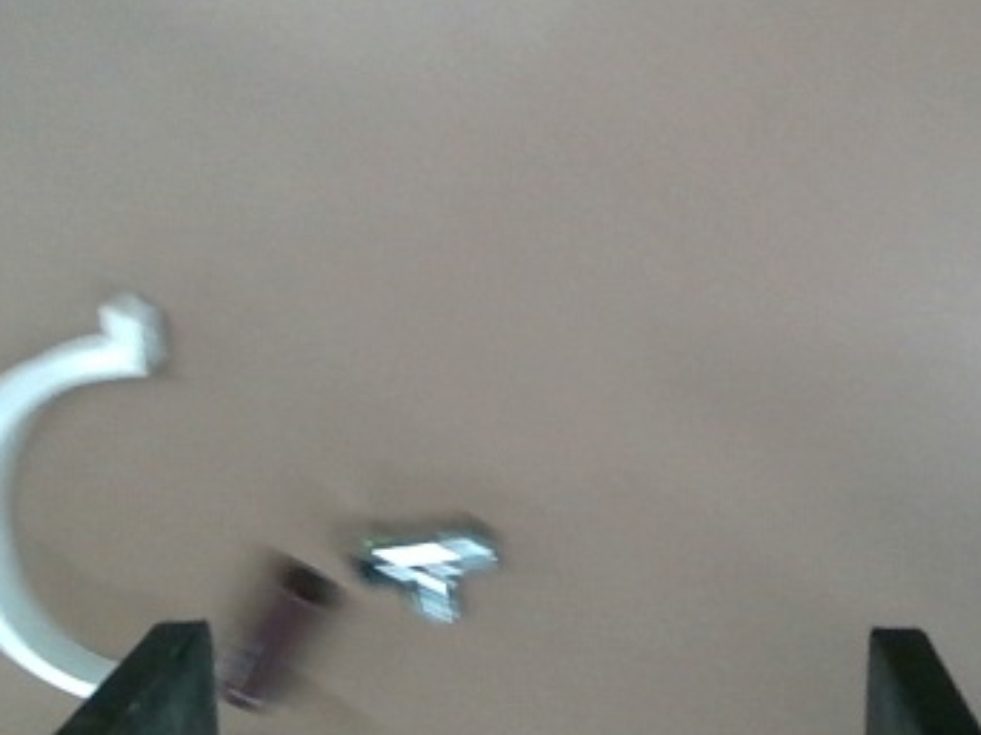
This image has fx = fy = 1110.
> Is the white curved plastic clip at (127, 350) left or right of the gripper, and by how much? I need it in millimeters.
left: 198 mm
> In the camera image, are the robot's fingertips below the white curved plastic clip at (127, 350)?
yes
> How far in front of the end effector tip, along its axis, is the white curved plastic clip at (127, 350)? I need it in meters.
around 0.31 m
